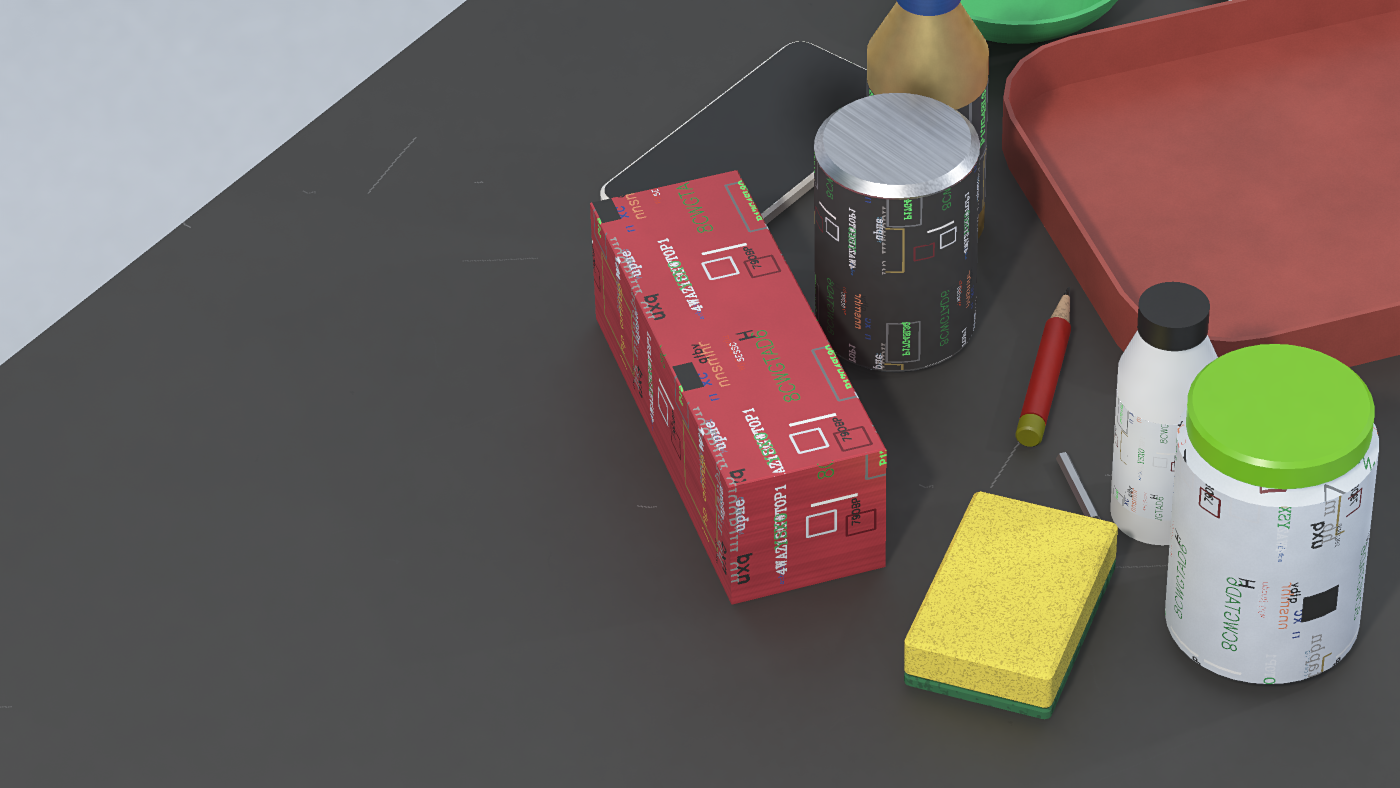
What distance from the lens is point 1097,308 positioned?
1.99m

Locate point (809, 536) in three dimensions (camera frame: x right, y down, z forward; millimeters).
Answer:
(47, 61, 1843)

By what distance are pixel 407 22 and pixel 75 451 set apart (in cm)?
178.7

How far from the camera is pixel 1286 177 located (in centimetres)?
205.9

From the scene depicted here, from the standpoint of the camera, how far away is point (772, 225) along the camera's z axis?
2046mm

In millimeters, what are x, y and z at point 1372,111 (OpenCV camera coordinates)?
(327, -137, 2095)

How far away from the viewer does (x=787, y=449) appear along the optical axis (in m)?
1.82

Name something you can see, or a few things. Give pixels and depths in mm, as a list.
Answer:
- jar [1271, 514]: 1740 mm
- sponge [1011, 605]: 1813 mm

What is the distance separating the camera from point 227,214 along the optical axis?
206.2 cm

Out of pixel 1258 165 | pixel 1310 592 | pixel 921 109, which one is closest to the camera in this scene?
pixel 1310 592

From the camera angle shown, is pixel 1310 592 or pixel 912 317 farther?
pixel 912 317

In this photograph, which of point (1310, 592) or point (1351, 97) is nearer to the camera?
point (1310, 592)

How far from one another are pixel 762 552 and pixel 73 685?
0.979 feet

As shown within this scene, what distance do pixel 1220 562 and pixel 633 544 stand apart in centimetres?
27.0

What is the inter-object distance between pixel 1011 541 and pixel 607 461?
0.20 m

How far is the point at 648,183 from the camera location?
205.8 centimetres

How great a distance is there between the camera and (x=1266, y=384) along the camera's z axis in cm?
176.2

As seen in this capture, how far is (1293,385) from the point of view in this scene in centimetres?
176.1
